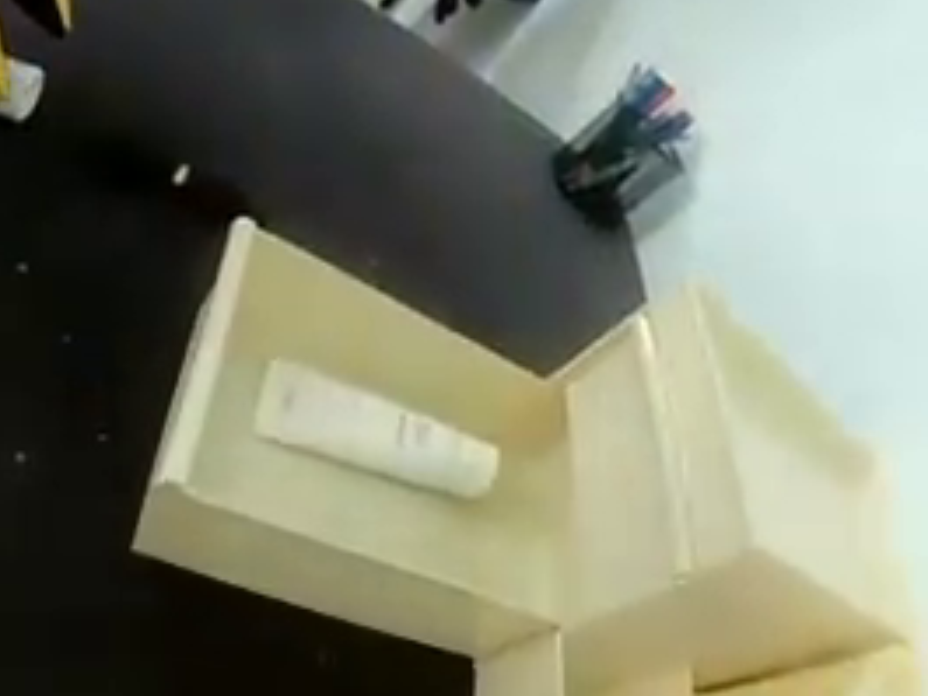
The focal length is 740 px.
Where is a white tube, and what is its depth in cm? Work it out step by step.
Location: (306, 410)
Opposite edges: (259, 393), (495, 472)
Span in the image = sqrt((495 - 259)^2 + (472 - 393)^2) = 249 px
Actual span ≈ 11.4 cm
Distance = focal length * actual span / span in the image = 740 * 11.4 / 249 = 33.9 cm
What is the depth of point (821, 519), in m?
0.279
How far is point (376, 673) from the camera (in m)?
0.291
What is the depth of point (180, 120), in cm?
38.1
